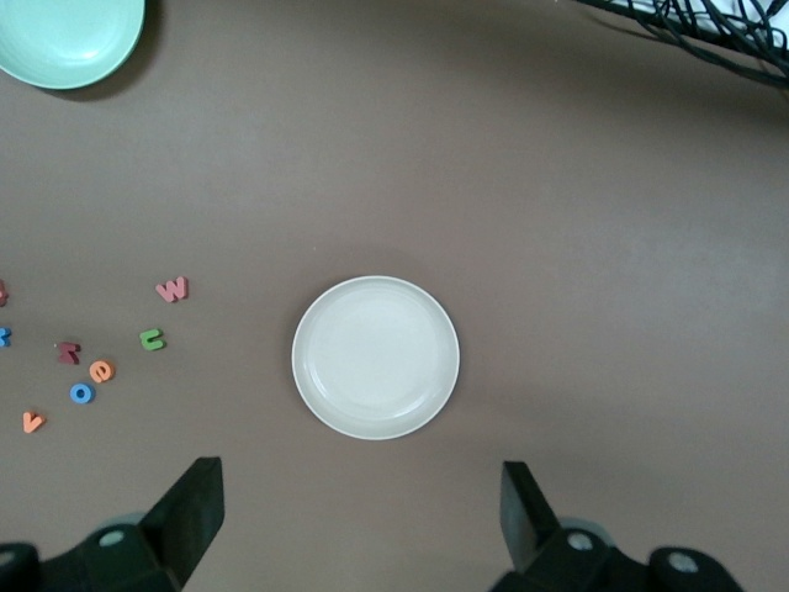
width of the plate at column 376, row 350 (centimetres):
19.9
